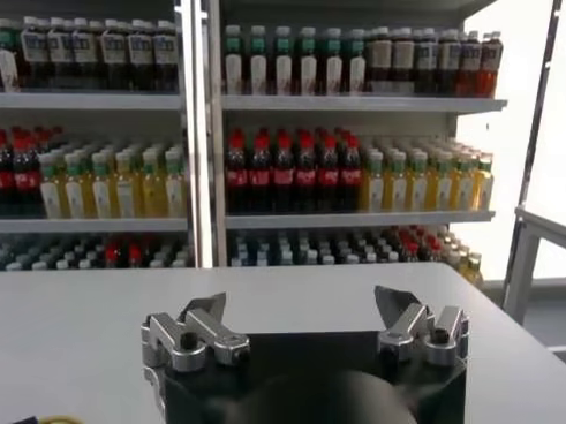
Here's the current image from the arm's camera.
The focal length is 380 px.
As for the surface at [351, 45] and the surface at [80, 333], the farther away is the surface at [351, 45].
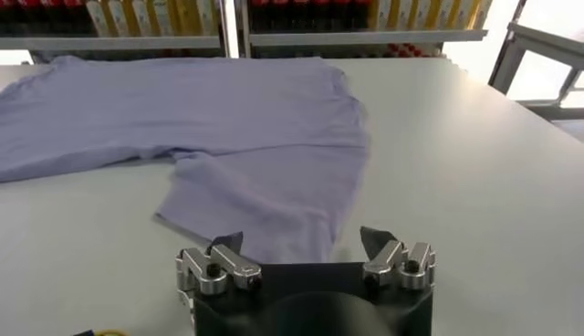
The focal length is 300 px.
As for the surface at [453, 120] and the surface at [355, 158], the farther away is the surface at [453, 120].
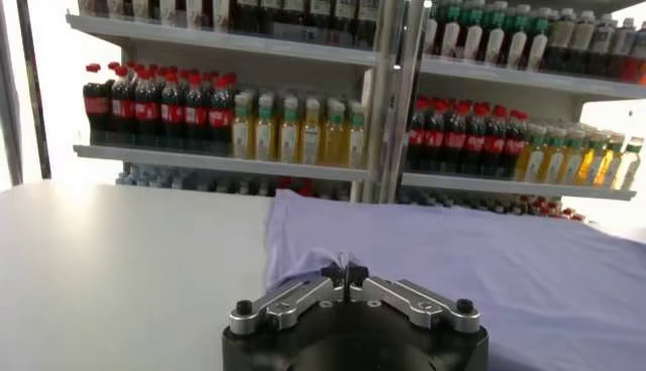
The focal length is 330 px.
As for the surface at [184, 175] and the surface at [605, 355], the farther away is the surface at [184, 175].
